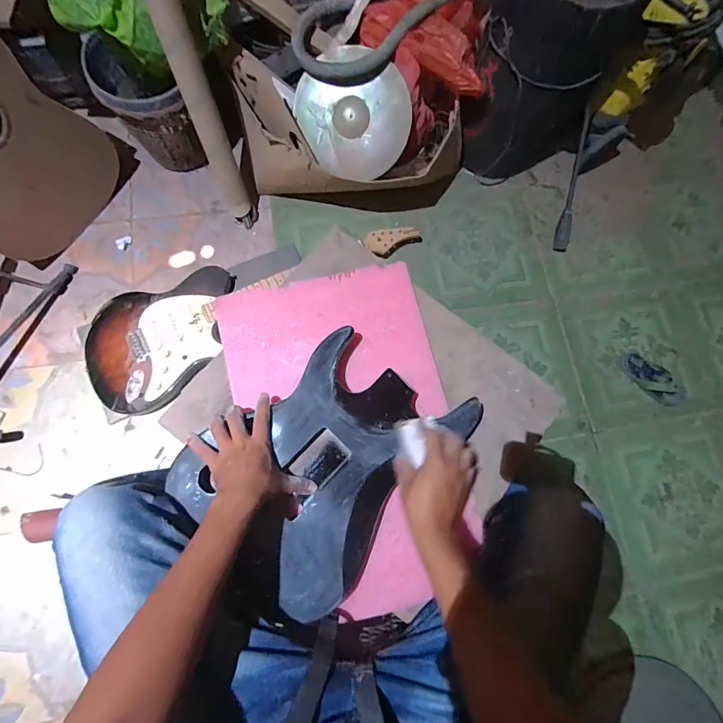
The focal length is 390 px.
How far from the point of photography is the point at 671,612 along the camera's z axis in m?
0.978

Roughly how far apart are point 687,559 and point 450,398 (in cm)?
92.3

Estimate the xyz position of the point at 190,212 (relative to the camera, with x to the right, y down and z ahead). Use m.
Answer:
(-0.501, -0.435, 1.138)

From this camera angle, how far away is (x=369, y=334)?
659 mm

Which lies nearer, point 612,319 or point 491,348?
point 491,348

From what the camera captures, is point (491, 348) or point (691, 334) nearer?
point (491, 348)

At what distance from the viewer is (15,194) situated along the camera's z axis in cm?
89.1

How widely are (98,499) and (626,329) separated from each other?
1325mm

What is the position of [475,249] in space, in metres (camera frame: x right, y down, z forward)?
(0.345, -0.337, 1.171)

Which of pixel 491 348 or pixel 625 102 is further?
pixel 625 102

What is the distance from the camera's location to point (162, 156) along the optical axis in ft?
3.544

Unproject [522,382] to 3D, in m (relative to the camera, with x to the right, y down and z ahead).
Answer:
(0.279, 0.037, 0.673)

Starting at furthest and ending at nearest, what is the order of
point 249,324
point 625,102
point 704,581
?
point 625,102, point 704,581, point 249,324

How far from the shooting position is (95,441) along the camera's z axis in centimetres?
97.9

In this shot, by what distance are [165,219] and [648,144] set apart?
61.03 inches

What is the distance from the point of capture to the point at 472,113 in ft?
3.615

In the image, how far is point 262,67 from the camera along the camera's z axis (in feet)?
3.040

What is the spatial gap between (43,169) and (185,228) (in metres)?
0.325

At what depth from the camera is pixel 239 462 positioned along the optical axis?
515mm

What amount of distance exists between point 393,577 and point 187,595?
32.3cm

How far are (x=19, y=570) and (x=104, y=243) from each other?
2.755 feet

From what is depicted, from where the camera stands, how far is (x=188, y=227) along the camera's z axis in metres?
1.130

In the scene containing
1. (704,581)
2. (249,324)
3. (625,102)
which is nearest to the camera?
(249,324)
